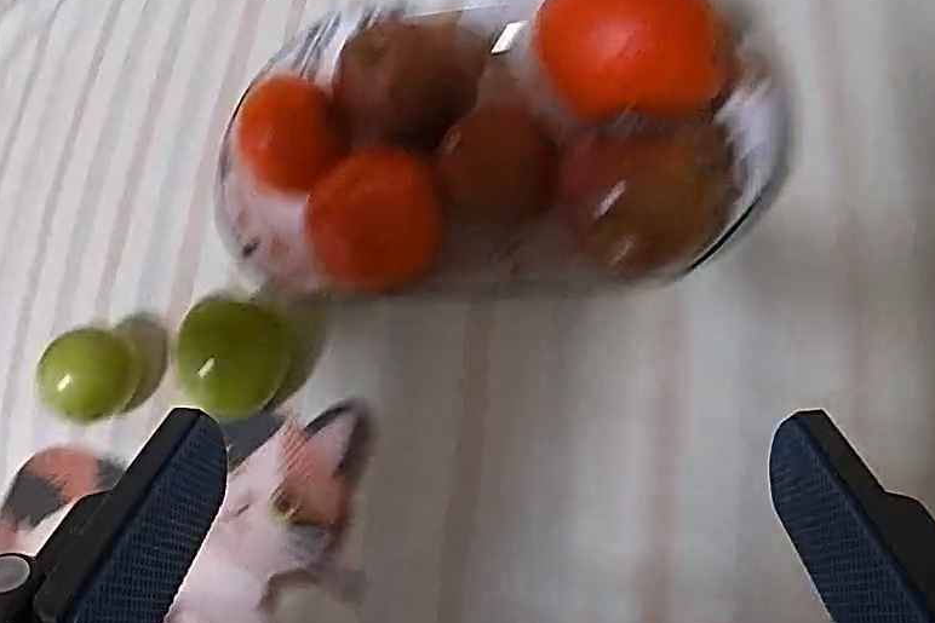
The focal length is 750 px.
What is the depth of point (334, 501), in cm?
33.2
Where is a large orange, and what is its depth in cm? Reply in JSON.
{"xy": [624, 38], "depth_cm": 29.0}
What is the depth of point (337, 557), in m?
0.32
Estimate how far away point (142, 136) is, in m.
0.46
